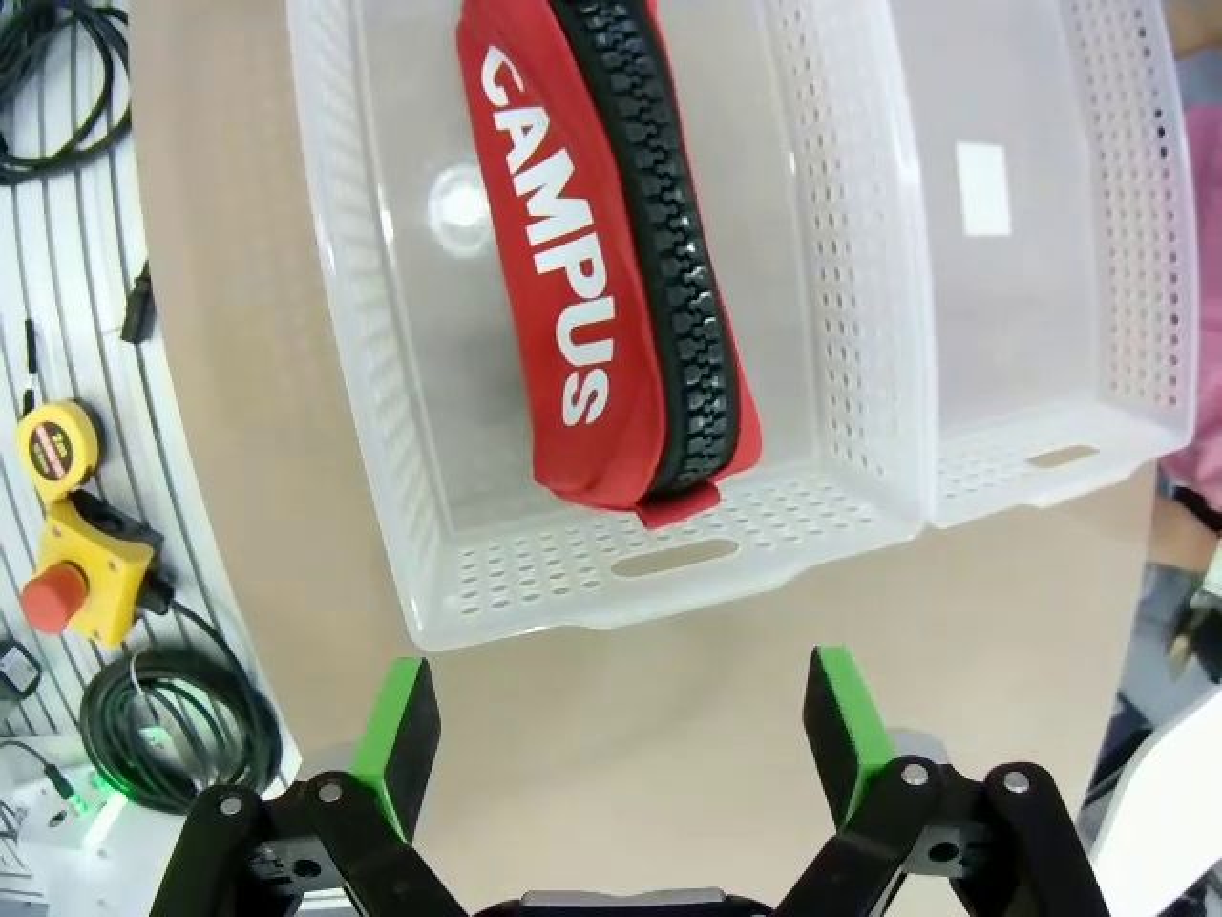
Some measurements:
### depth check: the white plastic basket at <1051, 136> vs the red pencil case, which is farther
The white plastic basket

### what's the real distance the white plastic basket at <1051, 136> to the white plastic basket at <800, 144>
About 17.9 cm

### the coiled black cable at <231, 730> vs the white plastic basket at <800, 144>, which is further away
The coiled black cable

